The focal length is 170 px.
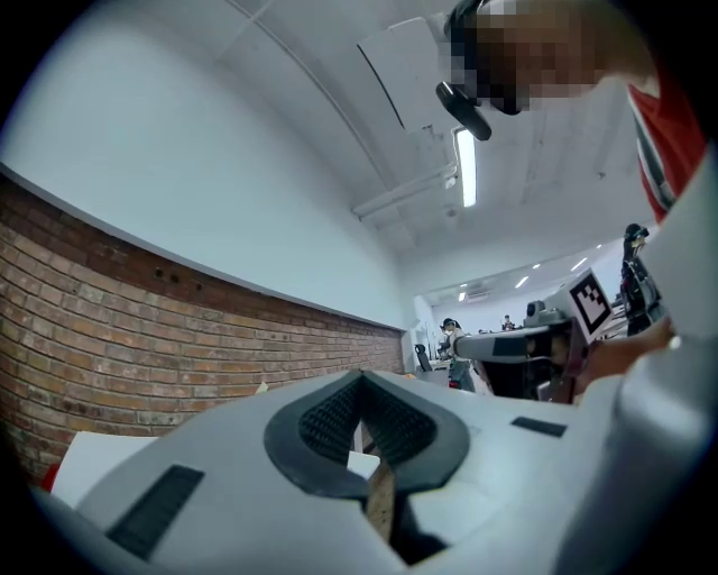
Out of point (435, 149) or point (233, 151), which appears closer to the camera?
point (233, 151)

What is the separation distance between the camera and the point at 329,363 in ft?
4.22

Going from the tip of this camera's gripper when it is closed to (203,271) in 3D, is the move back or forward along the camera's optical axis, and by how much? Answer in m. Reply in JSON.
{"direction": "forward", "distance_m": 0.497}

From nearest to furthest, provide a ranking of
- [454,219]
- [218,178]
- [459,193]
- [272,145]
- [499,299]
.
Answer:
[218,178] → [272,145] → [459,193] → [454,219] → [499,299]

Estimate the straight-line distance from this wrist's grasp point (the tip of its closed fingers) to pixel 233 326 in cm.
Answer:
90.9

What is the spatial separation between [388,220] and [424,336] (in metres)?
2.70

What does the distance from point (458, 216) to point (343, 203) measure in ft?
7.94

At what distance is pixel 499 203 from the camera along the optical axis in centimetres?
251.1

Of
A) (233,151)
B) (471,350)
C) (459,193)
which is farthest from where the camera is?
(459,193)

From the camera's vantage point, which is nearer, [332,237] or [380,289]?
[332,237]

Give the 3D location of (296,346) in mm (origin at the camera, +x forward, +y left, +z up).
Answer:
(1064, 406, -386)

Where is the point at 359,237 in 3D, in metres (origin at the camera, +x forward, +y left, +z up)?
(2.085, -0.024, 0.649)

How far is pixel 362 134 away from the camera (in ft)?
5.13

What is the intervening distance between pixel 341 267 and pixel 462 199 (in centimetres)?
203.0

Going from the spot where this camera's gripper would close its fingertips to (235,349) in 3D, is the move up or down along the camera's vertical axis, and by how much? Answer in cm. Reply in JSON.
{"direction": "down", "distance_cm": 25.3}

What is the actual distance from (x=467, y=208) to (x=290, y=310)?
135.64 inches

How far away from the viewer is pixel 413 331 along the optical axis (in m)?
3.12

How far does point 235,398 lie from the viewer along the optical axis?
0.63 m

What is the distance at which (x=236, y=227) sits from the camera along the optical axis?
725 millimetres

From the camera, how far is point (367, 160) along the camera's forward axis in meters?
1.79

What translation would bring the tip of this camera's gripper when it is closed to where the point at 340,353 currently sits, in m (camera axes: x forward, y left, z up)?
(1.335, 0.160, -0.519)

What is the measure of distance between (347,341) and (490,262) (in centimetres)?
291.8

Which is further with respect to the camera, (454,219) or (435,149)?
(454,219)

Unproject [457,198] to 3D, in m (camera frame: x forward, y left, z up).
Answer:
(2.228, -1.545, 1.409)

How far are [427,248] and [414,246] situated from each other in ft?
0.96

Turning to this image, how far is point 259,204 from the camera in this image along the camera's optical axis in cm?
87.5

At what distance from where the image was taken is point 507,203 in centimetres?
248.1
